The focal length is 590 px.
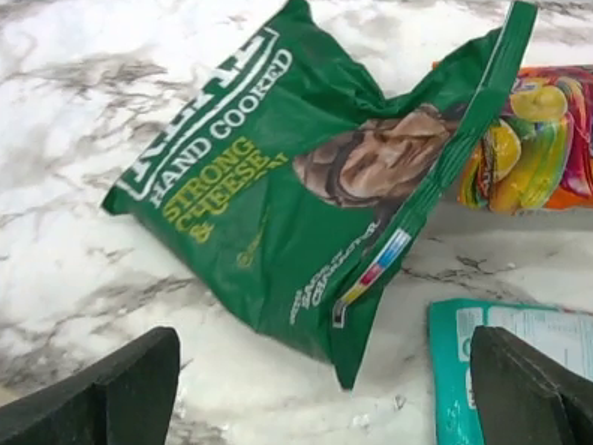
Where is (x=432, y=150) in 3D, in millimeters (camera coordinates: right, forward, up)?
(61, 262, 32)

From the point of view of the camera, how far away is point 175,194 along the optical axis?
348mm

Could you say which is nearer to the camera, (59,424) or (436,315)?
(59,424)

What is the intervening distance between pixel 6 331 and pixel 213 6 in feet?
0.923

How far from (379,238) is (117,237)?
8.84 inches

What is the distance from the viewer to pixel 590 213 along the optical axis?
34.0cm

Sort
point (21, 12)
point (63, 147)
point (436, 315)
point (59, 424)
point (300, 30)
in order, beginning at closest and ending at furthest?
point (59, 424) < point (436, 315) < point (300, 30) < point (63, 147) < point (21, 12)

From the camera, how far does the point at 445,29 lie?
1.367ft

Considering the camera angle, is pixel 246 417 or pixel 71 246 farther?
pixel 71 246

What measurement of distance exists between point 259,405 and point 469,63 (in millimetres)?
220

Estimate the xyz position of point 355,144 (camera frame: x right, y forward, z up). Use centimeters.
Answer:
(3.2, 31.3, 4.1)

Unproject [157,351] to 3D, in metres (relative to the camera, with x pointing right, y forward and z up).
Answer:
(-0.031, 0.132, -0.029)

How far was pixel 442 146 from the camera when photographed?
0.259m

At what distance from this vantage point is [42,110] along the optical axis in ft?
1.557

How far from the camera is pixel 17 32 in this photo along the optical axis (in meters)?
0.516

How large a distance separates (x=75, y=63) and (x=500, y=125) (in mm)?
341

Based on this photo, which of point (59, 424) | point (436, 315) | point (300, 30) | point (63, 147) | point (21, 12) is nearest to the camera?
point (59, 424)

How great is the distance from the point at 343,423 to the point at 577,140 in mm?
199

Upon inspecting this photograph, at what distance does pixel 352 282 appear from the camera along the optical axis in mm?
252

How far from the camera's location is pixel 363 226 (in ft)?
0.893

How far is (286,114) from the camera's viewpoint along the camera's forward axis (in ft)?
1.170

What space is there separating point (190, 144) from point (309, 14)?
0.427 ft

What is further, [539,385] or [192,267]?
[192,267]
